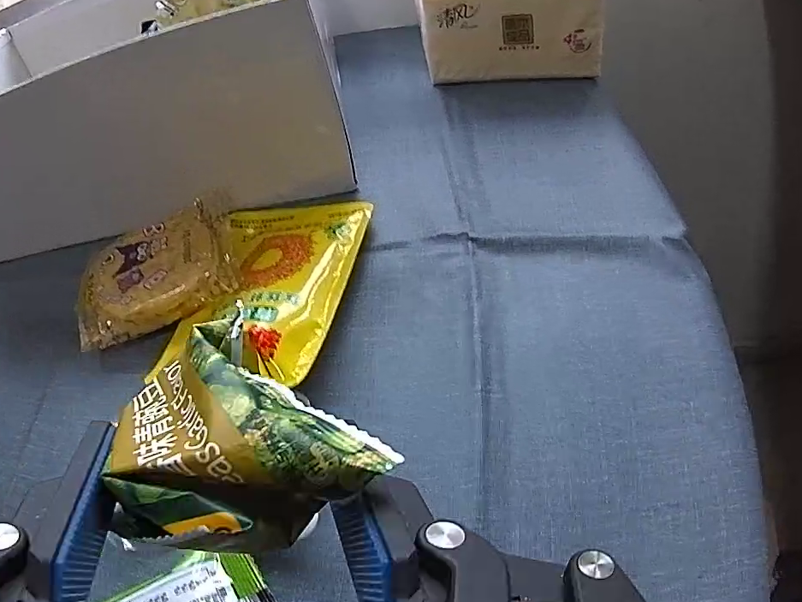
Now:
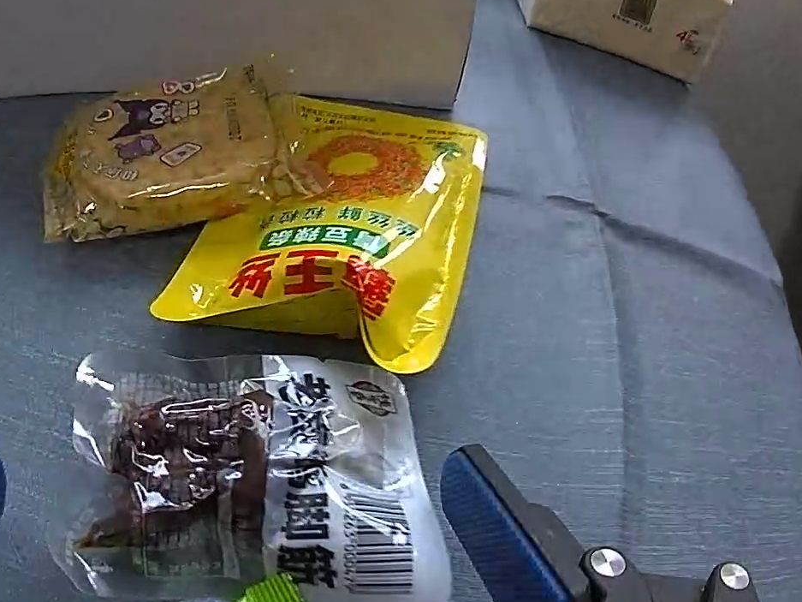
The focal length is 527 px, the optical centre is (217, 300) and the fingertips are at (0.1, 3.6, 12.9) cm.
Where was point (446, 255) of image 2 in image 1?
[324, 309]
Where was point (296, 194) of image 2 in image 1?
[224, 292]
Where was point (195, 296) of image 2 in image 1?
[172, 369]
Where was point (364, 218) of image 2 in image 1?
[263, 298]
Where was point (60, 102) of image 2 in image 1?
[80, 251]
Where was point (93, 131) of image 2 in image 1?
[103, 272]
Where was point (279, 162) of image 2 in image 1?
[212, 273]
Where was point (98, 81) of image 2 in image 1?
[101, 228]
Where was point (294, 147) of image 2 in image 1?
[228, 258]
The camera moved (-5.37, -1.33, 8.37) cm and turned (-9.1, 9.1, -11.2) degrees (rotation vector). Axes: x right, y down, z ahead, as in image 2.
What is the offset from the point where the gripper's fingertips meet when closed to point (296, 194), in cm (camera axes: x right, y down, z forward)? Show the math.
In image 1: (224, 292)
Lens distortion: small
Corrected for the turn = (224, 292) rotated by (9.1, -9.1, 11.2) degrees = (149, 200)
Disparity in x = 149 − 296 = -147 px
Pixels from centre = 149 − 217 = -68 px
Depth = (focal length × move right − pixels from centre × move ahead) / disparity = (527 × (-5.37) − (-68) × 8.37) / (-147) = (-2829.99 − (-569.16)) / (-147) = -2260.83 / (-147) = 15.4 cm
Right of the camera = (x − centre x) × depth / focal length = (296 − 217) × 15.4 / 527 = 2.3 cm
Down from the camera = (y − centre y) × depth / focal length = (194 − 300) × 15.4 / 527 = -3.1 cm
From the fingertips = (right, down, depth) − fingertips = (2.3, -3.1, 15.4) − (0.1, 3.6, 12.9) = (2.2, -6.7, 2.5) cm
Between the fingers? no
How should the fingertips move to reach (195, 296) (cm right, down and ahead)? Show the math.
In image 1: (172, 369)
Lens distortion: small
Corrected for the turn = (172, 369) rotated by (9.1, -9.1, 11.2) degrees = (82, 267)
Disparity in x = 82 − 195 = -113 px
Pixels from centre = 82 − 217 = -135 px
Depth = (focal length × move right − pixels from centre × move ahead) / disparity = (527 × (-5.37) − (-135) × 8.37) / (-113) = (-2829.99 − (-1129.95)) / (-113) = -1700.04 / (-113) = 15.0 cm
Right of the camera = (x − centre x) × depth / focal length = (195 − 217) × 15.0 / 527 = -0.6 cm
Down from the camera = (y − centre y) × depth / focal length = (296 − 300) × 15.0 / 527 = -0.1 cm
From the fingertips = (right, down, depth) − fingertips = (-0.6, -0.1, 15.0) − (0.1, 3.6, 12.9) = (-0.7, -3.7, 2.1) cm
Between the fingers? no
